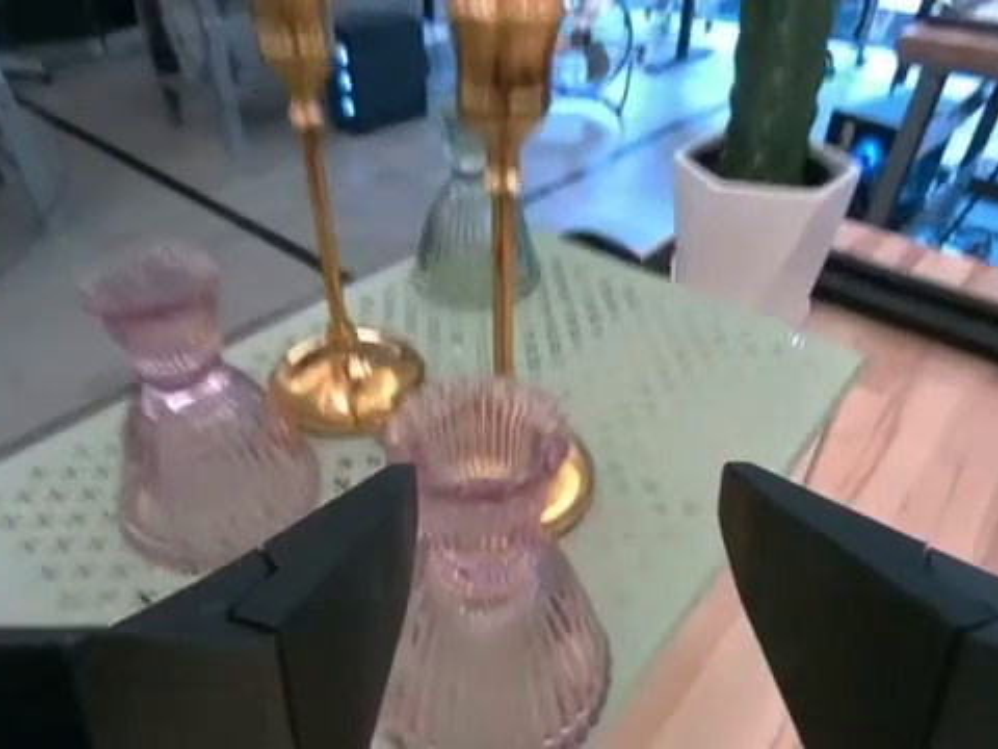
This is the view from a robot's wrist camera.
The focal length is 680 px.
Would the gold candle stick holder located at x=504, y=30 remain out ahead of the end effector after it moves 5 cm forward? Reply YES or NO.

YES

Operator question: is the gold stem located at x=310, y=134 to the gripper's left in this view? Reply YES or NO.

YES

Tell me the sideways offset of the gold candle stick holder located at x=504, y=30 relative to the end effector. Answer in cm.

Just about 1.2 cm to the left.

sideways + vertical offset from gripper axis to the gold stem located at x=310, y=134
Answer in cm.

The gripper should go 8.0 cm to the left and 5.7 cm up.

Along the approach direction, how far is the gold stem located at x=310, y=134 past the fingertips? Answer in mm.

150 mm or so.

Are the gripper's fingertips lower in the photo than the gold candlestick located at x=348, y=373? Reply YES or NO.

YES.

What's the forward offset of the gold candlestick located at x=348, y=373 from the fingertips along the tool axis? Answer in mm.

About 174 mm.

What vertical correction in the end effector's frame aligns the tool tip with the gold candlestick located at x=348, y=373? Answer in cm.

Move the gripper 3.9 cm down.

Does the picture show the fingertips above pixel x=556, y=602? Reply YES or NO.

YES.

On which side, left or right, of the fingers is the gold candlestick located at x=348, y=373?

Left, judging by the image.

